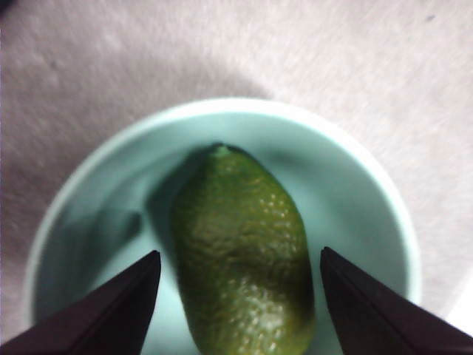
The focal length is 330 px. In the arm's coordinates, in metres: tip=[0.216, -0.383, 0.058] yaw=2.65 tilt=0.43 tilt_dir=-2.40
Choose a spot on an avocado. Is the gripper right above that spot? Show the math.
Avocado: pixel (244, 251)
Spot straight below the gripper: (244, 258)
Gap right in the picture ≈ -0.003 m
Gap up in the picture ≈ 0.005 m
Picture right, in the arm's axes = (cos(yaw), sin(yaw)) = (cos(2.65), sin(2.65)) = (-0.882, 0.472)
Picture up, in the arm's axes = (-sin(yaw), cos(yaw)) = (-0.472, -0.882)
Move = gap right × picture right + gap up × picture up = -0.003 × (-0.882, 0.472) + 0.005 × (-0.472, -0.882) = (0.000, -0.006) m
Goal = tip + move = (0.216, -0.383) + (0.000, -0.006) = (0.216, -0.389) m
Distance to move = √(0.000² + (-0.006)²) = 0.006 m
Lined up (within 0.02 m)? 0.006 < 0.02, so yes
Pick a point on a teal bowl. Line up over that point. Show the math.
Teal bowl: pixel (89, 167)
Spot straight below the gripper: (244, 258)
Gap right in the picture ≈ -0.049 m
Gap up in the picture ≈ 0.032 m
Picture right, in the arm's axes = (cos(yaw), sin(yaw)) = (cos(2.65), sin(2.65)) = (-0.882, 0.472)
Picture up, in the arm's axes = (-sin(yaw), cos(yaw)) = (-0.472, -0.882)
Move = gap right × picture right + gap up × picture up = -0.049 × (-0.882, 0.472) + 0.032 × (-0.472, -0.882) = (0.028, -0.051) m
Goal = tip + move = (0.216, -0.383) + (0.028, -0.051) = (0.244, -0.434) m
Distance to move = √(0.028² + (-0.051)²) = 0.058 m
Lined up already (within 0.02 m)? 0.058 ≥ 0.02, so no
